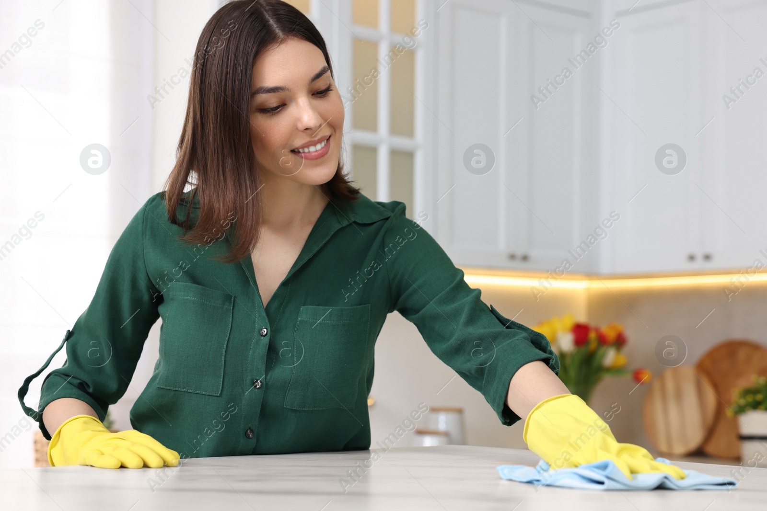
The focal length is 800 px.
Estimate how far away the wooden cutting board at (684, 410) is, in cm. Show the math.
Endpoints: (681, 365), (681, 455)
Physical size ≈ 31.9 cm
Size in pixels = 455 - 365 = 90 px
Depth = focal length * physical size / size in pixels = 800 * 31.9 / 90 = 283.6 cm
